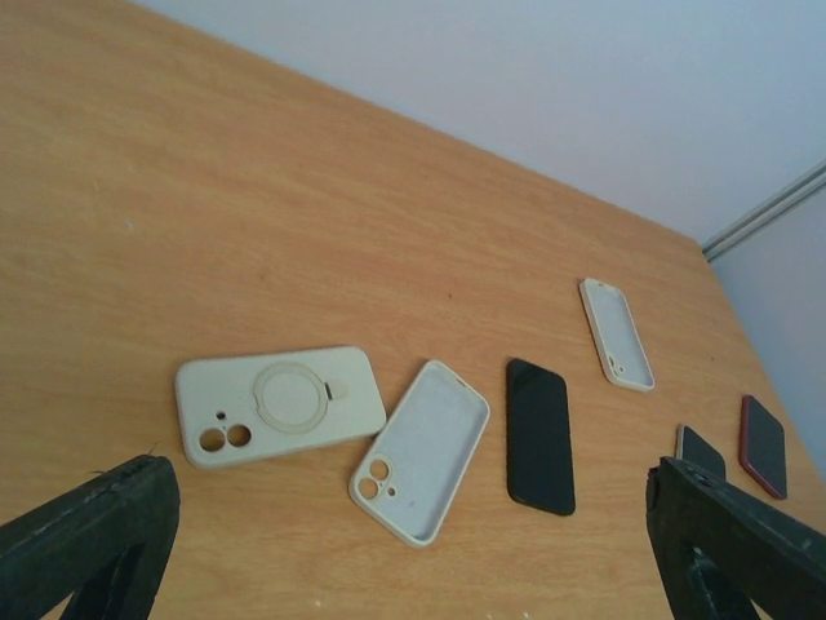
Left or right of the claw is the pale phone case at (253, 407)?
left
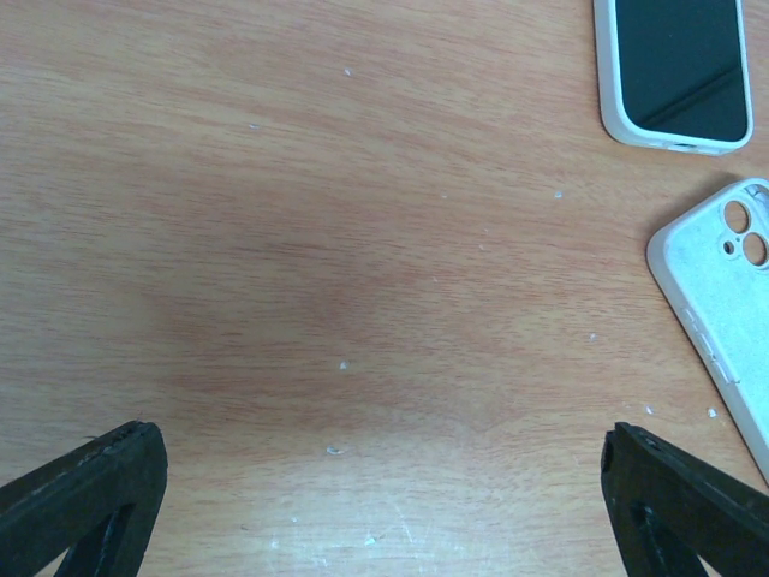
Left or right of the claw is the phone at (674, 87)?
right
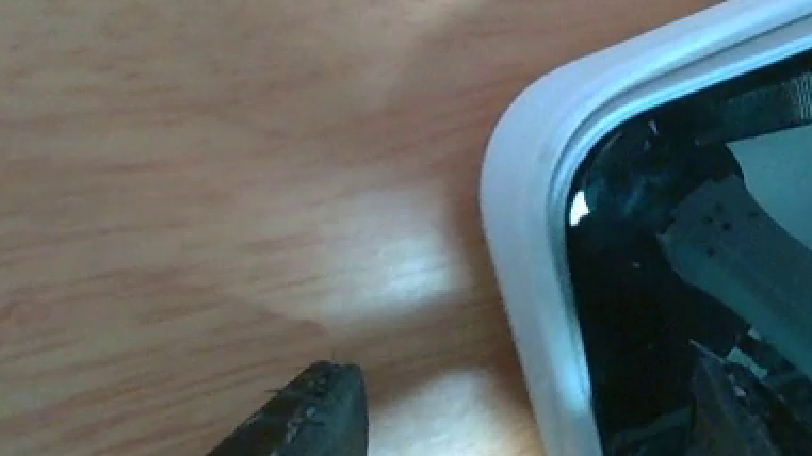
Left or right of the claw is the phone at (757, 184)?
right
